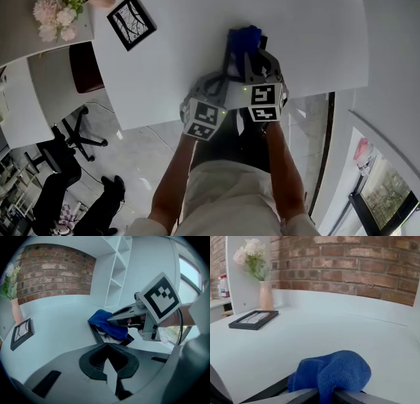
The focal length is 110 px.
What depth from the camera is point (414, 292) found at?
0.381 m

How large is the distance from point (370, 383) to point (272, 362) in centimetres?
16.7

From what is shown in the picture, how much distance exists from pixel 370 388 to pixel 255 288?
575 millimetres

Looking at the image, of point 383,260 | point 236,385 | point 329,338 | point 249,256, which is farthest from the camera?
point 383,260

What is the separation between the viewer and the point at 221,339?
0.249 meters

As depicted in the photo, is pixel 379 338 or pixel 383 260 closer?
pixel 379 338

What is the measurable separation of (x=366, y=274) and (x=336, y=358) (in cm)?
46.6

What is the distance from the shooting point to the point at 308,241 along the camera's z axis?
1.686ft

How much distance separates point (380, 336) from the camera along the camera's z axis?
27.6 cm

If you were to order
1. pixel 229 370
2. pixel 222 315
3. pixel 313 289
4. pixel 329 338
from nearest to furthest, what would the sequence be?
1. pixel 229 370
2. pixel 329 338
3. pixel 313 289
4. pixel 222 315

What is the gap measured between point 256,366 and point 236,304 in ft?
1.288

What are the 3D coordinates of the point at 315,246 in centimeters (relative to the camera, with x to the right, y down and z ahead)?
(-0.3, -36.4, 50.8)

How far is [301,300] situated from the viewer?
546 millimetres

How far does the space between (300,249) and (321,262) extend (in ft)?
0.460

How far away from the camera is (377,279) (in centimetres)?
44.1

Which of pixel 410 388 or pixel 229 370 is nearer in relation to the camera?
pixel 410 388

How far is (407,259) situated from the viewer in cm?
35.6

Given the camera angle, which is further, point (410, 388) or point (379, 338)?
point (379, 338)

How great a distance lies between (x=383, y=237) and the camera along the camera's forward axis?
0.370 metres

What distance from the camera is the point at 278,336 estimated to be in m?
0.272

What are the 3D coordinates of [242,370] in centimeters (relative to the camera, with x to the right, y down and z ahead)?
(-12.3, 8.1, 15.8)

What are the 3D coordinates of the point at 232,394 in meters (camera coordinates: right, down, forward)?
(-0.116, 0.098, 0.115)

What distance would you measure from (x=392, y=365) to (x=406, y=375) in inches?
1.25
